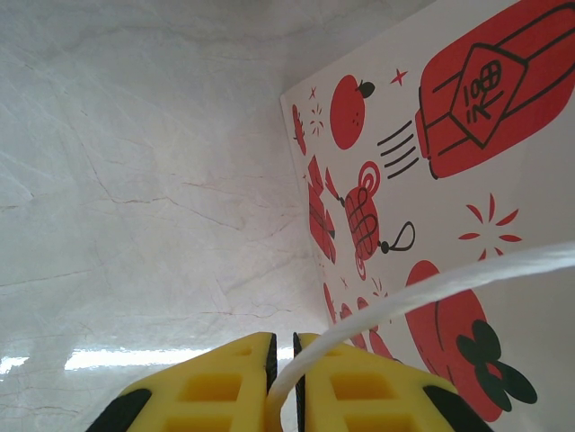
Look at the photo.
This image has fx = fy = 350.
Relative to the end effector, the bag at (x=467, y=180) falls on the right.
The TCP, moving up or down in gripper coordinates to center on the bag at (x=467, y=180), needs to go 1.3 inches up.
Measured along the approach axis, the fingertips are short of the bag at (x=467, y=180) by 1.6 inches.
